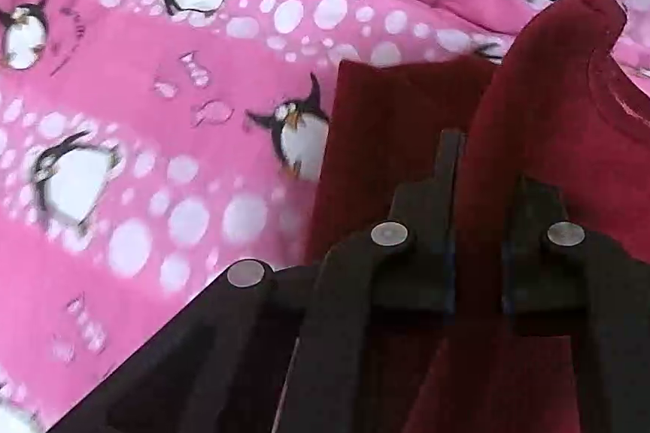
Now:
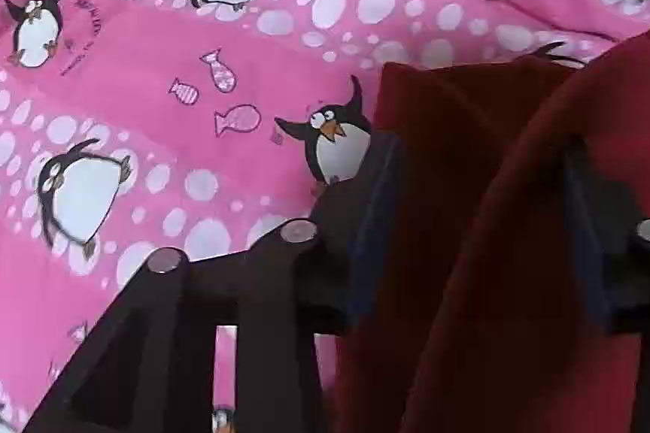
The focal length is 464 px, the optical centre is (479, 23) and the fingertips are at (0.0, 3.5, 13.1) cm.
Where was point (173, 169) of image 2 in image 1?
[157, 156]
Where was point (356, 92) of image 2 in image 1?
[314, 88]
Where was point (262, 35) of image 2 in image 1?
[231, 39]
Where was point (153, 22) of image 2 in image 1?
[133, 27]
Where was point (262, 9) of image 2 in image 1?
[230, 16]
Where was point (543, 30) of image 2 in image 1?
[479, 33]
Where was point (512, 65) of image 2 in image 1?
[453, 63]
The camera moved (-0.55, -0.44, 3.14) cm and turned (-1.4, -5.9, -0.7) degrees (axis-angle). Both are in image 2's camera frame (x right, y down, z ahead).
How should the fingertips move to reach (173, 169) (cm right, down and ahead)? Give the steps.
Same point in image 1: (157, 156)
Lens distortion: too large to triangulate
Estimated depth: about 14.7 cm
Right of the camera: about -12.1 cm
Down from the camera: about 5.8 cm
Offset = (right, down, depth) - fingertips = (-12.1, 5.8, 14.7) - (0.0, 3.5, 13.1) = (-12.1, 2.3, 1.6) cm
Would closing now pinch that exact spot? no
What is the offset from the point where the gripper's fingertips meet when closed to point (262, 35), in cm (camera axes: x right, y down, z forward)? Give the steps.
Same point in image 1: (231, 39)
Lens distortion: too large to triangulate
Estimated depth: about 20.7 cm
Right of the camera: about -10.5 cm
Down from the camera: about 0.6 cm
Offset = (right, down, depth) - fingertips = (-10.5, 0.6, 20.7) - (0.0, 3.5, 13.1) = (-10.5, -2.9, 7.6) cm
Would closing now pinch that exact spot? no
